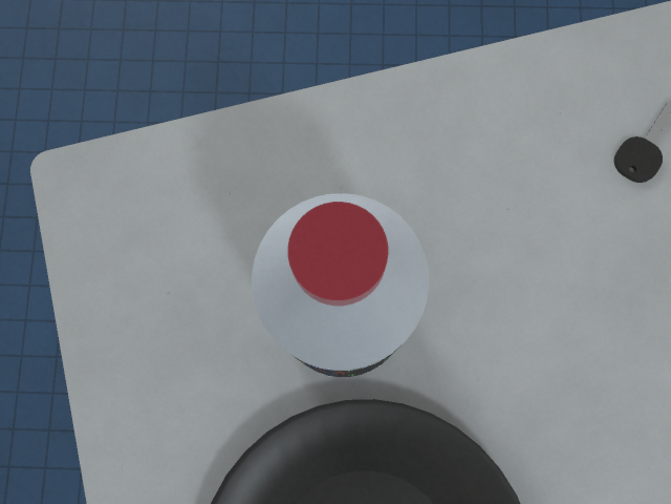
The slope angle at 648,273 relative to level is 0°.
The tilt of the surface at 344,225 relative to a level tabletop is 0°.
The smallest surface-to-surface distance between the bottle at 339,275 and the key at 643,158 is 13.8 centimeters.
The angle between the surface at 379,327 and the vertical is 30°.
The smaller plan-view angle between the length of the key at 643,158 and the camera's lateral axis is 56°.
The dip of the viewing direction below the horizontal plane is 79°.
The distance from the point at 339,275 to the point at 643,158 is 25.5 centimeters.
